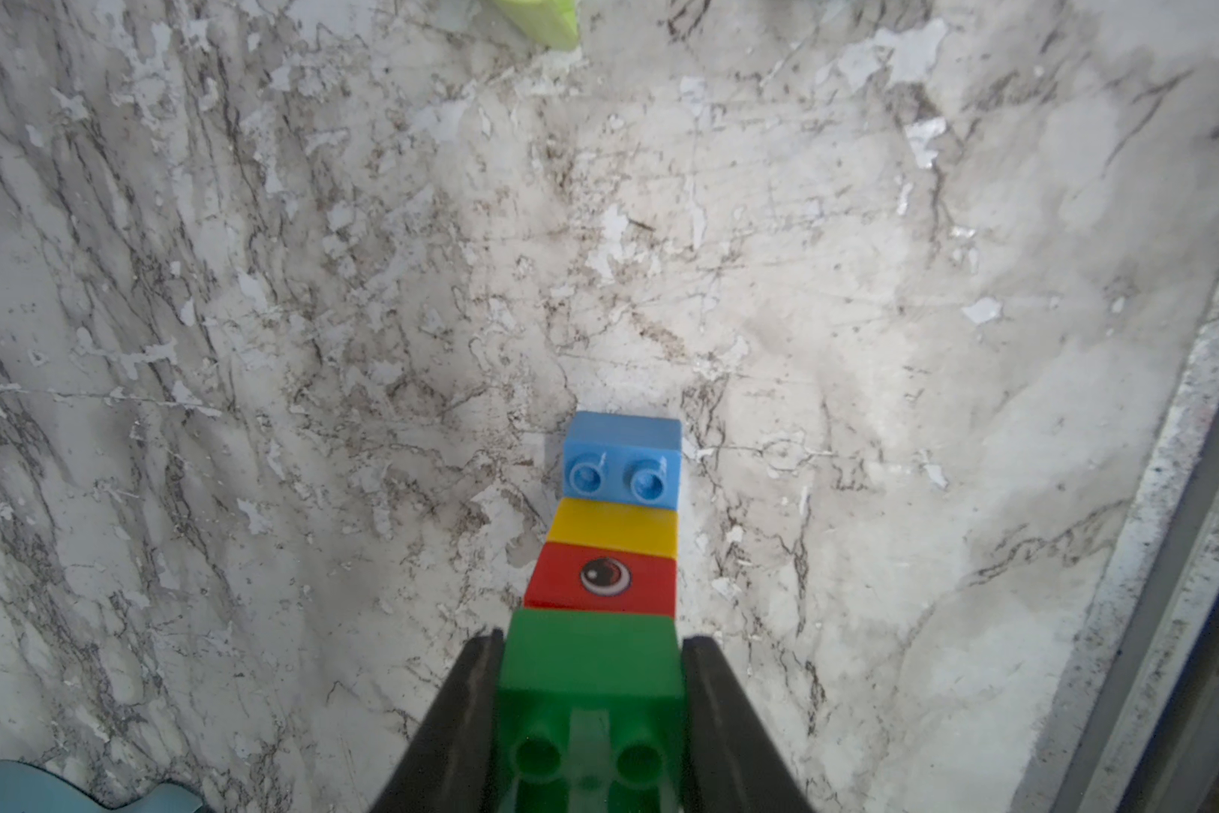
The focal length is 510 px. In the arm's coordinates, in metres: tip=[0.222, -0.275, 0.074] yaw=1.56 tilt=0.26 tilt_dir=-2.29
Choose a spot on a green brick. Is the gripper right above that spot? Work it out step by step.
Green brick: at (590, 676)
Where the gripper would land: (580, 657)
Gap right in the image: about 0.005 m
Gap up in the image: about 0.016 m (as if seen from straight overhead; perspective puts the point's pixel below the landing spot)
Image right, in the arm's axes = (cos(yaw), sin(yaw)) = (cos(1.56), sin(1.56)) = (0.011, 1.000)
Image up, in the arm's axes = (-sin(yaw), cos(yaw)) = (-1.000, 0.011)
Move = gap right * image right + gap up * image up = 0.005 * (0.011, 1.000) + 0.016 * (-1.000, 0.011) = (-0.016, 0.005) m
Goal = tip + move = (0.222, -0.275) + (-0.016, 0.005) = (0.206, -0.270) m
Distance to move = sqrt((-0.016)^2 + 0.005^2) = 0.017 m
Lined up (within 0.02 m)? 0.017 < 0.02, so yes
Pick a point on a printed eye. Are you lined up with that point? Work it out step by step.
Printed eye: at (605, 576)
Where the gripper would land: (580, 657)
Gap right in the image: about 0.003 m
Gap up in the image: about 0.008 m
Image right, in the arm's axes = (cos(yaw), sin(yaw)) = (cos(1.56), sin(1.56)) = (0.011, 1.000)
Image up, in the arm's axes = (-sin(yaw), cos(yaw)) = (-1.000, 0.011)
Move = gap right * image right + gap up * image up = 0.003 * (0.011, 1.000) + 0.008 * (-1.000, 0.011) = (-0.008, 0.003) m
Goal = tip + move = (0.222, -0.275) + (-0.008, 0.003) = (0.214, -0.272) m
Distance to move = sqrt((-0.008)^2 + 0.003^2) = 0.009 m
Lined up (within 0.02 m)? 0.009 < 0.02, so yes
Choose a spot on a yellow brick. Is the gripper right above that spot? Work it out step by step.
Yellow brick: at (615, 526)
Where the gripper would land: (580, 657)
Gap right in the image: about 0.003 m
Gap up in the image: about 0.008 m
Image right, in the arm's axes = (cos(yaw), sin(yaw)) = (cos(1.56), sin(1.56)) = (0.011, 1.000)
Image up, in the arm's axes = (-sin(yaw), cos(yaw)) = (-1.000, 0.011)
Move = gap right * image right + gap up * image up = 0.003 * (0.011, 1.000) + 0.008 * (-1.000, 0.011) = (-0.008, 0.003) m
Goal = tip + move = (0.222, -0.275) + (-0.008, 0.003) = (0.214, -0.272) m
Distance to move = sqrt((-0.008)^2 + 0.003^2) = 0.009 m
Lined up (within 0.02 m)? 0.009 < 0.02, so yes
